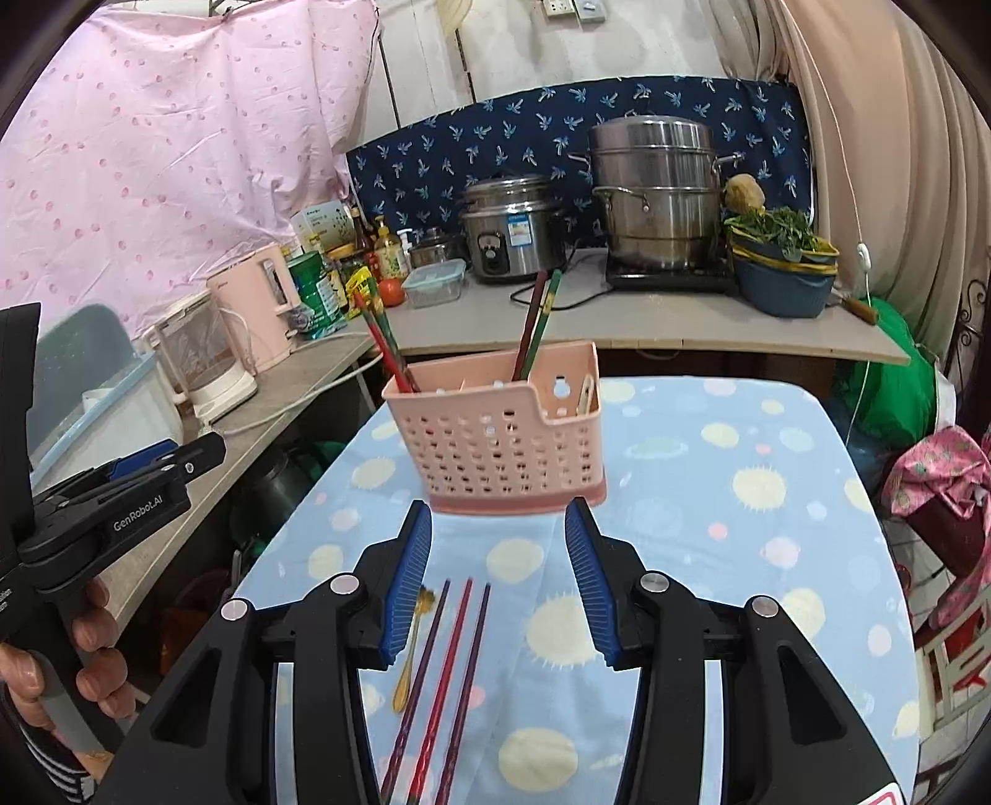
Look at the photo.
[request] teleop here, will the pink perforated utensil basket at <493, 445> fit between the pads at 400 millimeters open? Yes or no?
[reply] yes
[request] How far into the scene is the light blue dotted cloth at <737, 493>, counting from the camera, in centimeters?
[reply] around 32.6 centimeters
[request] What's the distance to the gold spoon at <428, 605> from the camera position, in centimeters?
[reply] around 30.4 centimeters
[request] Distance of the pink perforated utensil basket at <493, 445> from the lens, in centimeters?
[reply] around 33.6 centimeters
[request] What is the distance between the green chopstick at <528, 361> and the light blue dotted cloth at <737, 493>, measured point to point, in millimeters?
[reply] around 249 millimeters
